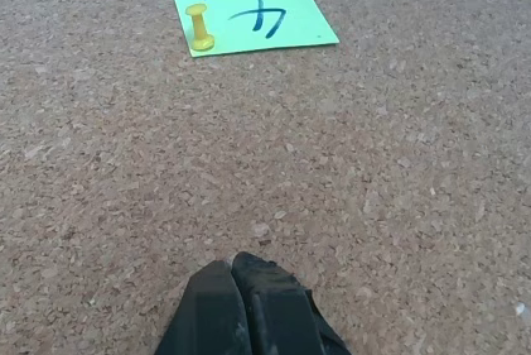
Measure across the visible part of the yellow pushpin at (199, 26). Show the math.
True size: about 1.4 cm
Opposite edges: (196, 4), (203, 50)
Size in pixels = sqrt((203 - 196)^2 + (50 - 4)^2) = 47 px
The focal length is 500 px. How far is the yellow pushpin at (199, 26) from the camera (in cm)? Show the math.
Depth = focal length * true size / size in pixels = 500 * 1.4 / 47 = 14.9 cm
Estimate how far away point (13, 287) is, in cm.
10.2
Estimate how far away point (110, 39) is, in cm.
16.0
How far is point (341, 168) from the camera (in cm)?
12.9
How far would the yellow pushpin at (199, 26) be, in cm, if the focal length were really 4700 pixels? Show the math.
Depth = focal length * true size / size in pixels = 4700 * 1.4 / 47 = 140.0 cm
